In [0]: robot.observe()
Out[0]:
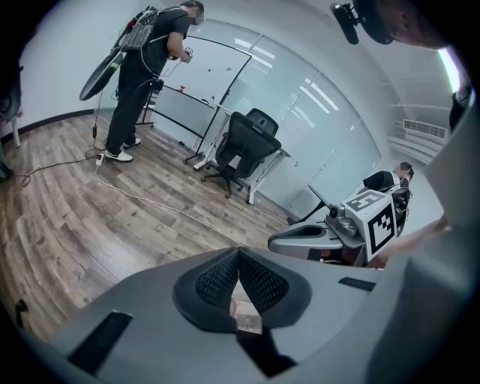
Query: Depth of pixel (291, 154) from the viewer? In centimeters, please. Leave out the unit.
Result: 118.5
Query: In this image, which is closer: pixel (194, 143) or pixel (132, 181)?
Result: pixel (132, 181)
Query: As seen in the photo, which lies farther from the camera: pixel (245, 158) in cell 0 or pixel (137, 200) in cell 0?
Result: pixel (245, 158) in cell 0
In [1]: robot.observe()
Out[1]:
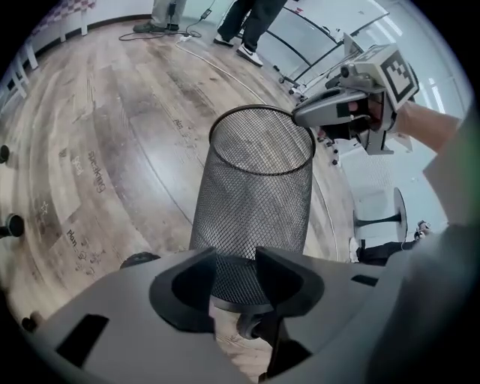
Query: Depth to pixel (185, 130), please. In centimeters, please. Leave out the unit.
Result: 28.9
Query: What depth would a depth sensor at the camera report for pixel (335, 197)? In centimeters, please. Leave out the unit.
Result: 79.8
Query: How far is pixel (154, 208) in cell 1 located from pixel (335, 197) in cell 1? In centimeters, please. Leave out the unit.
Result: 118.6
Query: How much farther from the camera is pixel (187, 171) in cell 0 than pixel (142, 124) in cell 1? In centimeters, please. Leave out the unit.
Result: 115.8
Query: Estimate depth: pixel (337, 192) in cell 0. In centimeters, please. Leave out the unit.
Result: 190.2
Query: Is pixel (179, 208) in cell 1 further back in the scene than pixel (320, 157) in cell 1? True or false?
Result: False.
